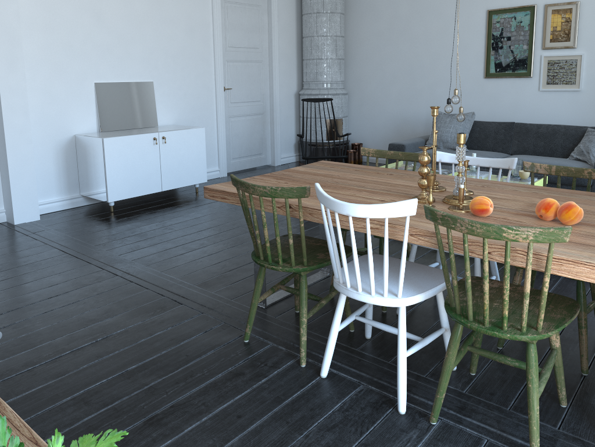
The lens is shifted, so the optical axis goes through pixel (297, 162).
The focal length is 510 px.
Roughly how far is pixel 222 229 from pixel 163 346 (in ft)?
6.23

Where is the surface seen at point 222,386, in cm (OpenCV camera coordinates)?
(-31, 93, 214)

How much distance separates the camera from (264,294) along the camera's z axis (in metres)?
2.53

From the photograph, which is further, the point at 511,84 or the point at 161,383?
the point at 511,84

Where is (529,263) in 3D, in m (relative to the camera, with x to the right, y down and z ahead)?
(0.71, 0.31, 1.57)

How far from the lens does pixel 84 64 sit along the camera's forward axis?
16.8 feet

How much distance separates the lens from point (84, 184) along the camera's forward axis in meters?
5.11

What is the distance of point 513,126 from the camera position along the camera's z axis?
5841mm

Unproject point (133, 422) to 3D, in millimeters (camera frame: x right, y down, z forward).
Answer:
(-615, 978, 1924)

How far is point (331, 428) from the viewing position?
187 cm

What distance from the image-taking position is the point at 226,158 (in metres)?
6.65

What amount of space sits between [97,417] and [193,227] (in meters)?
2.49

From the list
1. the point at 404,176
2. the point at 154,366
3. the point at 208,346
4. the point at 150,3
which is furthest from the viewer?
the point at 150,3

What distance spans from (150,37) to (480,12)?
3.94 metres

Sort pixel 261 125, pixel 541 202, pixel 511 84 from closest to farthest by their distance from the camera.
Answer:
pixel 541 202 → pixel 511 84 → pixel 261 125

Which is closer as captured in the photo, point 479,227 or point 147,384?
point 479,227

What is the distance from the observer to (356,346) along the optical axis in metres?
2.44

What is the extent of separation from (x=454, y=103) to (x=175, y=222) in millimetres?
2666

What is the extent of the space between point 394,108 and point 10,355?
5.76 m

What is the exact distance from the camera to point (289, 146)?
25.0 ft

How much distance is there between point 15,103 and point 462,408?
4244mm

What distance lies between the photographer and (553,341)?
1.91 metres

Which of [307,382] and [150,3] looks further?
[150,3]
